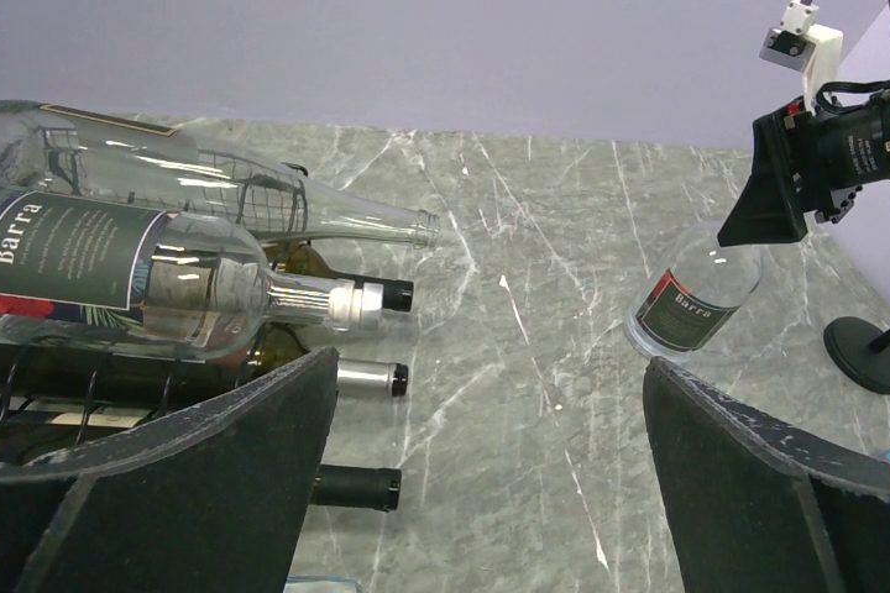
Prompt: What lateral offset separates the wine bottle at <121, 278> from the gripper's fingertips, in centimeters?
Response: 21 to the left

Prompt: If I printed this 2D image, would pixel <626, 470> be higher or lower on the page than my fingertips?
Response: lower

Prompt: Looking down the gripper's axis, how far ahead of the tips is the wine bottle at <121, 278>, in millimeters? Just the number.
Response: 108

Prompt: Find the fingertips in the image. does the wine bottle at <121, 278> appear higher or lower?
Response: higher

